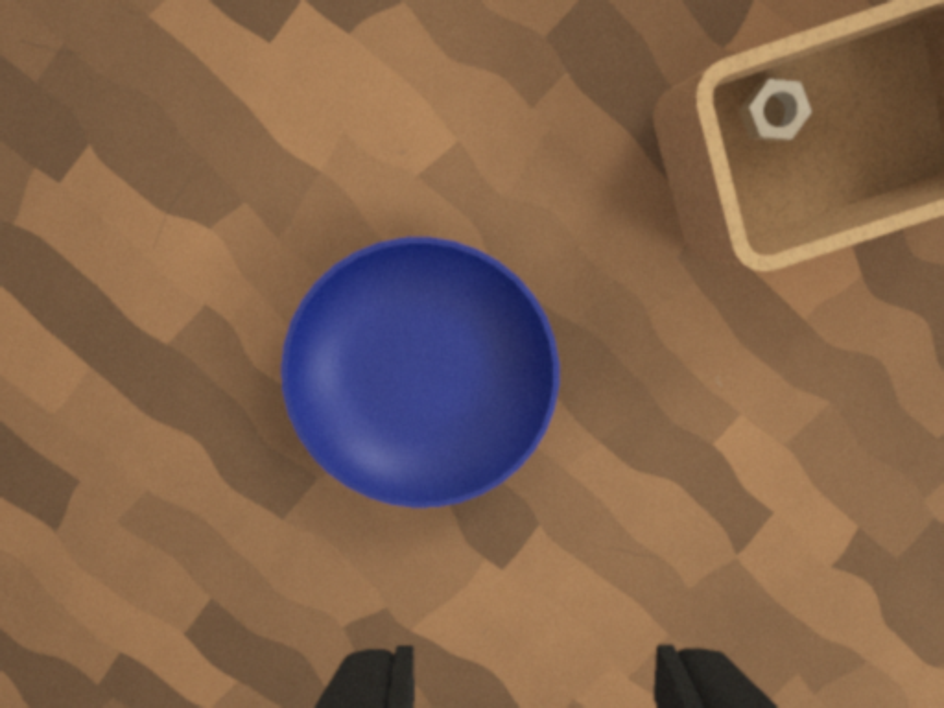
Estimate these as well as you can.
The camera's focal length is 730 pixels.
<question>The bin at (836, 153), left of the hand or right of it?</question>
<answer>right</answer>
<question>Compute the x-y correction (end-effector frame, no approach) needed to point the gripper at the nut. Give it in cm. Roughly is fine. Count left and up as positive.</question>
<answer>[-15, +11]</answer>
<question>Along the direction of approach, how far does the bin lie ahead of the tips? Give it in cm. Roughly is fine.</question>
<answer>28</answer>
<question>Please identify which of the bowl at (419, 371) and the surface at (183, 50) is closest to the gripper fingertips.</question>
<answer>bowl</answer>
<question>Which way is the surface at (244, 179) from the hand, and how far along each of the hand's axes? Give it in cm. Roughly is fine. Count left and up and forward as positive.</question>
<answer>[+12, +8, +28]</answer>
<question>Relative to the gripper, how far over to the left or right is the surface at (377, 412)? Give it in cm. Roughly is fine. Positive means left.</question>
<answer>+5</answer>
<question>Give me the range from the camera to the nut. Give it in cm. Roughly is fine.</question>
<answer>35</answer>
